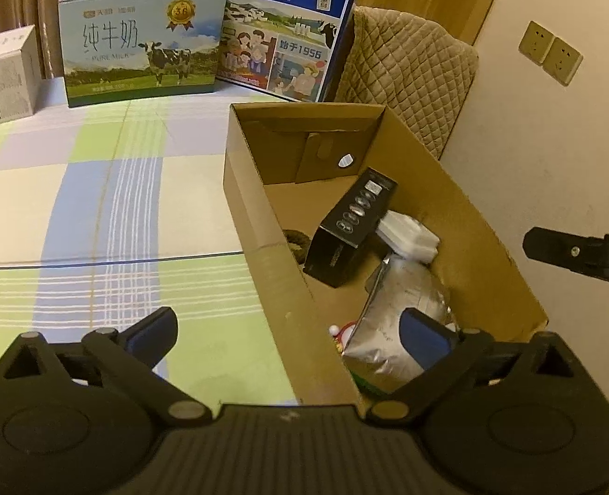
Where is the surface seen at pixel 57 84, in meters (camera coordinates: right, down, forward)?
(-0.480, -0.311, 0.498)

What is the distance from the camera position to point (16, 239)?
315 mm

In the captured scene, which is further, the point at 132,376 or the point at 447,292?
the point at 447,292

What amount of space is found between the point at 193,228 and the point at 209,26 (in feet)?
1.12

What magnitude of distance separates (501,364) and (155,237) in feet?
1.22

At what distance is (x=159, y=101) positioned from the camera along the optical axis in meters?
0.53

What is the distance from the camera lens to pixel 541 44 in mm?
566

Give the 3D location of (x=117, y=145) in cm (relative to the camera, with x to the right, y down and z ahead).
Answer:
(-27.5, -14.9, 44.5)

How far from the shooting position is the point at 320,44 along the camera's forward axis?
51.8 centimetres

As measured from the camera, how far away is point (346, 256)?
0.35 meters

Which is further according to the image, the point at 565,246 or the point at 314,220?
the point at 314,220

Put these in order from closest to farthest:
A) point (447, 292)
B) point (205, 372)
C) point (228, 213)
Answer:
1. point (205, 372)
2. point (447, 292)
3. point (228, 213)

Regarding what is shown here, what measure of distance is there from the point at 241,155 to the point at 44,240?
0.26 meters

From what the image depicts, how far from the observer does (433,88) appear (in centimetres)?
76.3

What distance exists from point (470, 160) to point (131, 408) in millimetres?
981

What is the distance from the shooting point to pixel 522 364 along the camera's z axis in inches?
2.83

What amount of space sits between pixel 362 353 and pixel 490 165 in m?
0.76

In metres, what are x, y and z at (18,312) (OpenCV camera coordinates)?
(-0.299, 0.074, 0.272)

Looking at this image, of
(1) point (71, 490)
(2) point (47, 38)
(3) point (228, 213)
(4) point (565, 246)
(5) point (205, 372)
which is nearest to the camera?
(1) point (71, 490)

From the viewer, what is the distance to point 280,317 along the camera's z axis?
0.30m

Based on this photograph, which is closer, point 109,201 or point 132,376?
point 132,376

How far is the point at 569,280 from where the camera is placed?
2.048 ft
